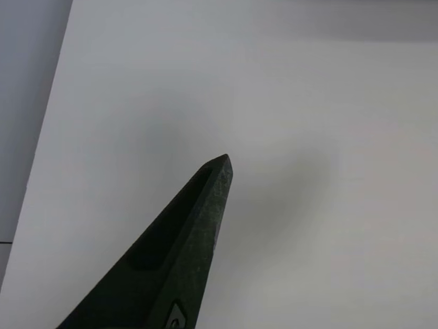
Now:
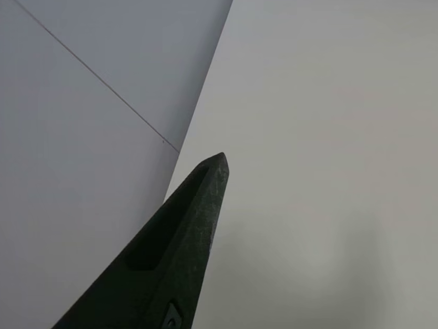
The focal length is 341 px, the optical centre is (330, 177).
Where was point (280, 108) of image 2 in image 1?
[142, 204]
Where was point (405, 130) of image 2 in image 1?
[288, 267]
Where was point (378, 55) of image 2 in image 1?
[269, 140]
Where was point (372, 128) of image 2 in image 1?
[252, 257]
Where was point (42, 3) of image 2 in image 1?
out of view
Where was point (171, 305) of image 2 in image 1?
on the gripper
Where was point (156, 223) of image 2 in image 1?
on the gripper
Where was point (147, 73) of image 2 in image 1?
out of view
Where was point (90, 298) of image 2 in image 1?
on the gripper
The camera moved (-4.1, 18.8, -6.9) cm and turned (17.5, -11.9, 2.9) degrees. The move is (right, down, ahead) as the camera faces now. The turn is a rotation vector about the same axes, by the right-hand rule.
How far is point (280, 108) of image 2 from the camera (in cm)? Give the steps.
In image 1: (142, 204)
Lens distortion: small
With the camera's turn undone = (142, 204) rotated by (-17.5, 11.9, -2.9) degrees = (220, 316)
Parallax in y = 316 - 108 = 208 px
Pixels from centre = 316 - 177 = 139 px
Depth = (focal length · move down - pixels from centre · move ahead) / parallax = (341 · 18.8 - 139 · (-6.9)) / 208 = (6410.8 - (-959.1)) / 208 = 7369.9 / 208 = 35.4 cm
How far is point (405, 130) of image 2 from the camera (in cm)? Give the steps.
In image 1: (288, 267)
Lens distortion: small
With the camera's turn undone = (288, 267) rotated by (-17.5, 11.9, -2.9) degrees = (367, 393)
Parallax in y = 393 - 130 = 263 px
Pixels from centre = 393 - 177 = 216 px
Depth = (focal length · move down - pixels from centre · move ahead) / parallax = (341 · 18.8 - 216 · (-6.9)) / 263 = (6410.8 - (-1490.4)) / 263 = 7901.2 / 263 = 30.0 cm
